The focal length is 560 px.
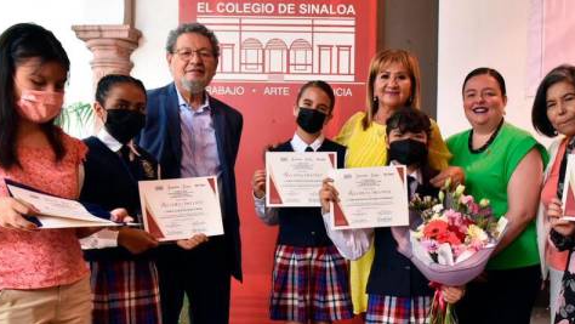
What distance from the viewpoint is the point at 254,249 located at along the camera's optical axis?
3.96 metres

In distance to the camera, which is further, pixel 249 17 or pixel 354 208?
pixel 249 17

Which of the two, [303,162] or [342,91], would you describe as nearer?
[303,162]

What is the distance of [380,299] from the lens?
7.40 ft

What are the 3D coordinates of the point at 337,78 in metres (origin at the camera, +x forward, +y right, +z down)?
(3.89, 0.35, -0.58)

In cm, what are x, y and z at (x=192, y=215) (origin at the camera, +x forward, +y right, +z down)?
(224, -37, 21)

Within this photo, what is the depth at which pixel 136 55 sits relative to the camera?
417 centimetres

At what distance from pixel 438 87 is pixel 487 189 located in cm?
164

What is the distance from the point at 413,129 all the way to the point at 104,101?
1.18 meters

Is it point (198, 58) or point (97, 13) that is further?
point (97, 13)

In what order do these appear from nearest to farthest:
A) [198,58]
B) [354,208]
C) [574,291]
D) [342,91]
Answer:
[574,291] → [354,208] → [198,58] → [342,91]

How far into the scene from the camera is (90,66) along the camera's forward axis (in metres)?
4.06

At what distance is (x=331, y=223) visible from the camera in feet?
7.30

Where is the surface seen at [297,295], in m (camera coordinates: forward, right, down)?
(2.60, 0.05, 0.62)

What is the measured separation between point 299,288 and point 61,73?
140cm

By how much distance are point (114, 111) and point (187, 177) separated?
42 cm

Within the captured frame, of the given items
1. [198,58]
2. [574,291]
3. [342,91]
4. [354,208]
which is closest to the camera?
[574,291]

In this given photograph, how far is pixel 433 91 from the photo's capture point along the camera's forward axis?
4542 mm

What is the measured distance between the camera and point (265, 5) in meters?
3.90

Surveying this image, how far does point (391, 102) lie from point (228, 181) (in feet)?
2.72

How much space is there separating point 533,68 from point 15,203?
3349 mm

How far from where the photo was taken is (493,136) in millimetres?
2441

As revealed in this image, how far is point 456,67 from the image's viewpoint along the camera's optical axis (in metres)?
3.84
